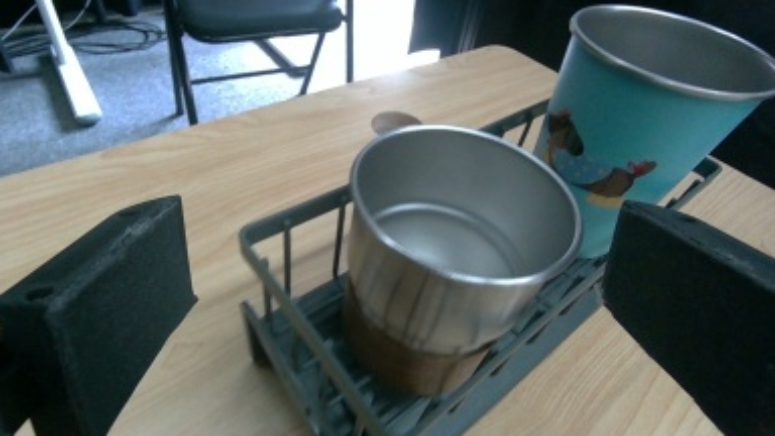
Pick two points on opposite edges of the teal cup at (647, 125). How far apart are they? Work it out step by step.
Actual size ≈ 7.8 cm
Edge pixels: (570, 40), (690, 171)
Size in pixels = √((690 - 570)² + (171 - 40)²) = 178 px
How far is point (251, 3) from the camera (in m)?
1.015
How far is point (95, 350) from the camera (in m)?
0.062
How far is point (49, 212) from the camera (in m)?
0.293
